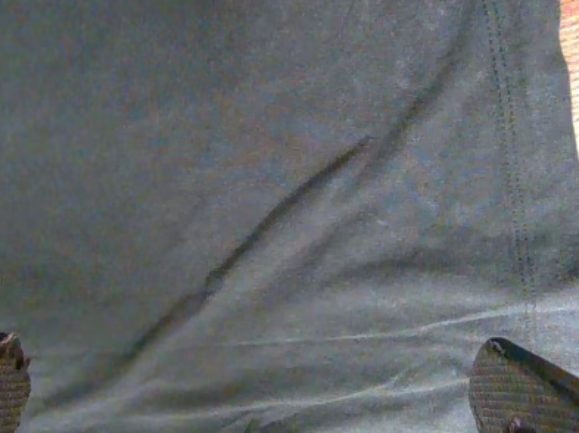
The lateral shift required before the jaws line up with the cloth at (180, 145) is 3.4 cm left.
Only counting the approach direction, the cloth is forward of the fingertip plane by 14.4 cm.
